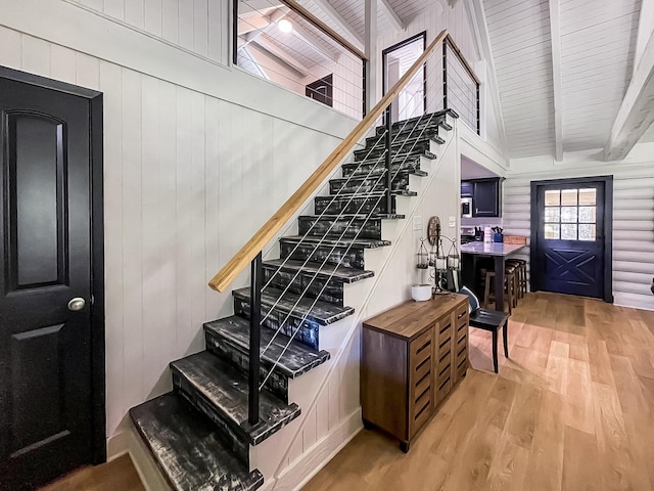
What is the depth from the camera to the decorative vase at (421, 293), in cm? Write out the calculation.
Edges: (410, 293), (432, 293)
True span across the view ≈ 17.3 cm
Apparent span = 432 - 410 = 22 px
Focal length ≈ 310 px
Depth = focal length · true span / apparent span = 310 · 17.3 / 22 = 243.8 cm
